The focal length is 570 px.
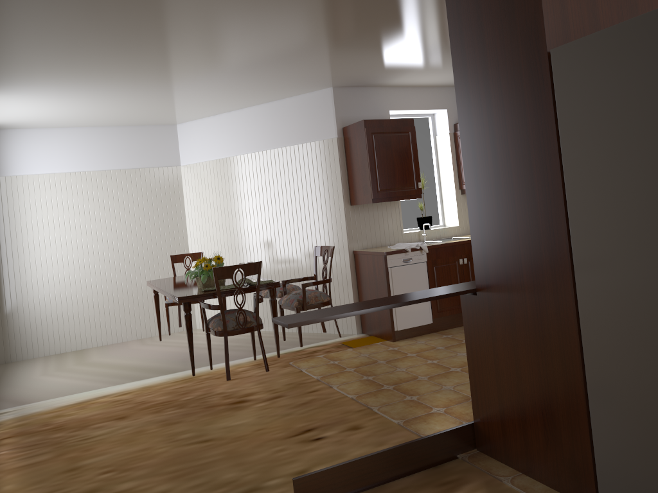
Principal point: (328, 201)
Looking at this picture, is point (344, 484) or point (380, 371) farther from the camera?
point (380, 371)

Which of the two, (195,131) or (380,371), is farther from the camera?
(195,131)

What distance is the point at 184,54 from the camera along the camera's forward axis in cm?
404

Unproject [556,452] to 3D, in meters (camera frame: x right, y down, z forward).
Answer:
(0.92, 1.01, 2.29)

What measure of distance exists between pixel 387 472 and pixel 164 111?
4494mm

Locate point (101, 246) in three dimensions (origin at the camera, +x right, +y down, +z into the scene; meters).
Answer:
(-2.55, 0.51, 6.37)

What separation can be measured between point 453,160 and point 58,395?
4375mm

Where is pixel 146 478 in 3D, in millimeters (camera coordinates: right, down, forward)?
(-909, 1387, 2836)

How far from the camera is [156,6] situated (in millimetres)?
3121

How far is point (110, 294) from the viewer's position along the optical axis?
20.9ft

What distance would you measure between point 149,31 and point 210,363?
227 cm

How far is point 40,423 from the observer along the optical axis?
3859 mm

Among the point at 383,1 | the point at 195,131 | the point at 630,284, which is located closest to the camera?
the point at 630,284

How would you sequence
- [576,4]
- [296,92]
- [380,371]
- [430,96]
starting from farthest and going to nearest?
[430,96], [296,92], [380,371], [576,4]

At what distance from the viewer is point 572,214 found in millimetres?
2122

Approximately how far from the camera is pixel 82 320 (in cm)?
624

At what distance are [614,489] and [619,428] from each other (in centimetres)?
24

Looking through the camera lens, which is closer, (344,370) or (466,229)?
(344,370)

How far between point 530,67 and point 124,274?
5.41 metres

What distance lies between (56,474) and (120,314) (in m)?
3.53

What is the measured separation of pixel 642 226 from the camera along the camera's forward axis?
1.87 metres

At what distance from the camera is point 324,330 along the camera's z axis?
4.84 meters

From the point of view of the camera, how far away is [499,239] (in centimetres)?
248
